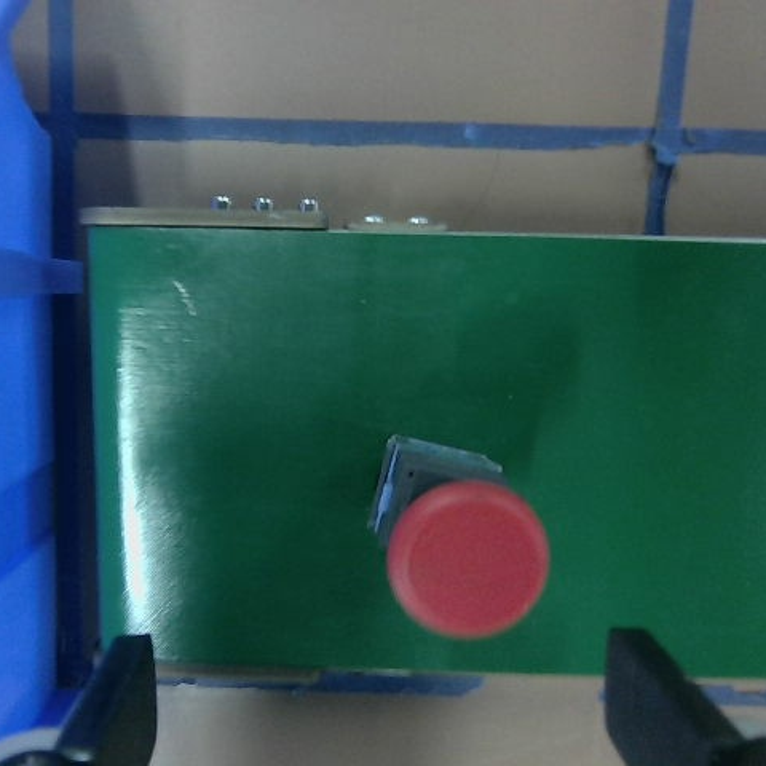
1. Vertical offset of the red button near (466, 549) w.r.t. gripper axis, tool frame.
1.2 cm up
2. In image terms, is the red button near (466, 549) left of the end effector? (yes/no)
no
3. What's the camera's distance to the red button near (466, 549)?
18.9 cm
